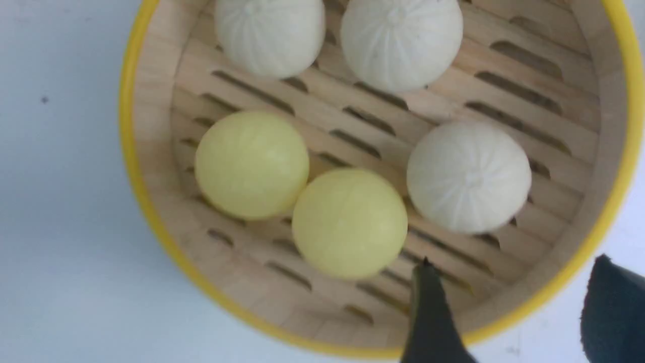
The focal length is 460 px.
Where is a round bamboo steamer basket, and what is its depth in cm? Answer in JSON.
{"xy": [534, 81], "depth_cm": 21.4}
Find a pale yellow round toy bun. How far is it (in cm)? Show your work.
Pixel: (252, 158)
Endpoints: (194, 165), (308, 165)
Apparent span = 308 - 194 = 114 px
True span: about 5.6 cm
Distance from the camera = focal length * true span / apparent span = 460 * 5.6 / 114 = 22.6 cm
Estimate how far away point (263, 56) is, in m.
0.213
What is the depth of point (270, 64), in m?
0.215
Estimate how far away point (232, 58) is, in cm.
22.1
